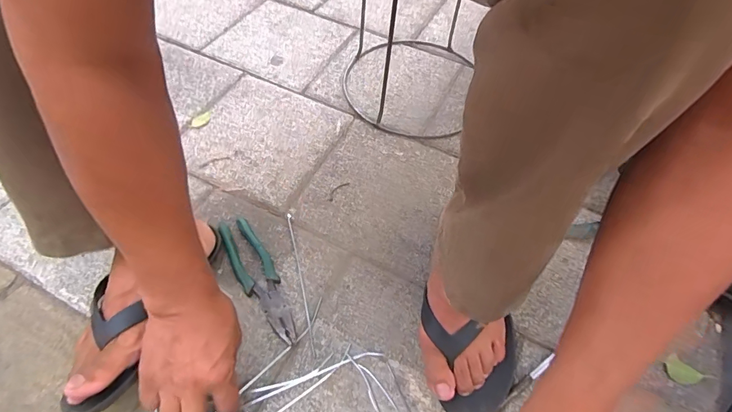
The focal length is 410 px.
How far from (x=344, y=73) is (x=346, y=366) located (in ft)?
1.84

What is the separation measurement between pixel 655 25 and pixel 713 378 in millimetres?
552

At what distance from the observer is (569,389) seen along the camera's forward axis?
286mm

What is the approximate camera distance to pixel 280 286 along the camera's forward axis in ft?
1.84

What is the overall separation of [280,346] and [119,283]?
0.663ft

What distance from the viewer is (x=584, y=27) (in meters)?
0.19

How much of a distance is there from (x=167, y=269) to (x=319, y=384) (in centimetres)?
23.8

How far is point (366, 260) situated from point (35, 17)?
45.1cm

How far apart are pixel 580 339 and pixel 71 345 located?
1.862 feet

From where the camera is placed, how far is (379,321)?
54.1 cm

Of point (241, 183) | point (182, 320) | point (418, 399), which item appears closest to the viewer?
point (182, 320)

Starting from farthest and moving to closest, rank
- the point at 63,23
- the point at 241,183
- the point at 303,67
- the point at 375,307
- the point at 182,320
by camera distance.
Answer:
the point at 303,67 → the point at 241,183 → the point at 375,307 → the point at 182,320 → the point at 63,23

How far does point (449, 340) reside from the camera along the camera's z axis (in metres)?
0.48

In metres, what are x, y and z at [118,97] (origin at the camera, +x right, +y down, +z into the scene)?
(-0.167, -0.074, 0.274)

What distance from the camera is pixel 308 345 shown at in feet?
1.70

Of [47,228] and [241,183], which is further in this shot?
[241,183]

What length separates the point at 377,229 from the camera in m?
0.62

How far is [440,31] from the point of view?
0.91m

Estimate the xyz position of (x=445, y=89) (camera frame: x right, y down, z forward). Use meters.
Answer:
(0.159, -0.233, 0.809)

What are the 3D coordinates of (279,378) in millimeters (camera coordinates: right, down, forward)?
(-105, 210, 494)

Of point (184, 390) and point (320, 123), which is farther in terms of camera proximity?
point (320, 123)

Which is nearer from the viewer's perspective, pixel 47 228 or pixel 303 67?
pixel 47 228

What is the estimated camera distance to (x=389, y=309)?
0.55m
